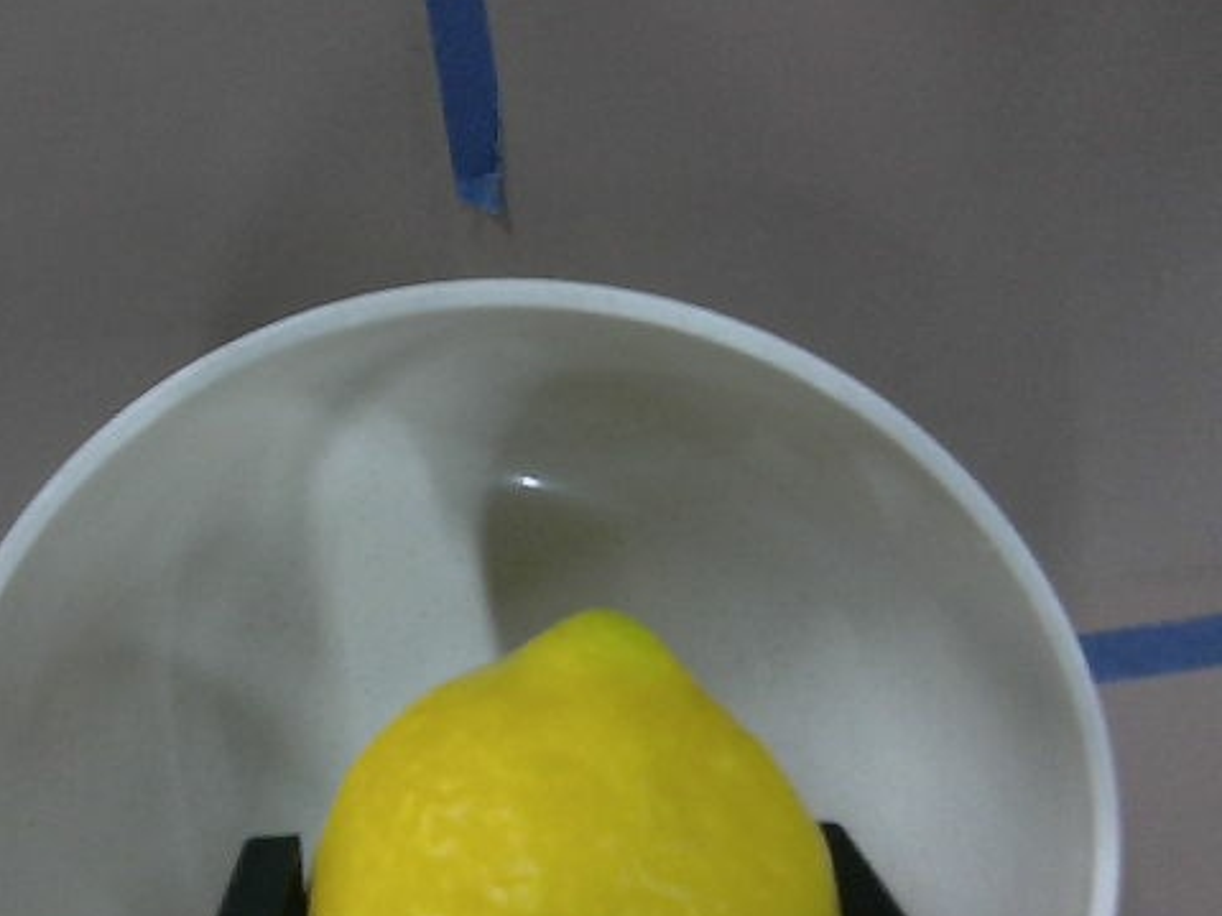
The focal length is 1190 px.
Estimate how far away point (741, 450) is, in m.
0.21
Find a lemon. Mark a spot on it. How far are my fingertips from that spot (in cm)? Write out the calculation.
Where the fingertips would meet: pixel (538, 886), depth ~ 16.0 cm
Lemon: pixel (575, 879), depth ~ 11.1 cm
Forward = object depth - fingertip depth = 11.1 - 16.0 = -4.9 cm
Right of the fingertips ~ 0.0 cm
Down from the fingertips ~ -1.8 cm
Total distance = sqrt(forward**2 + right**2 + down**2) = sqrt((-4.9)**2 + 0.0**2 + (-1.8)**2) = 5.2 cm
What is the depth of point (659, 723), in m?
0.12
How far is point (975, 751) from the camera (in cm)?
18.0
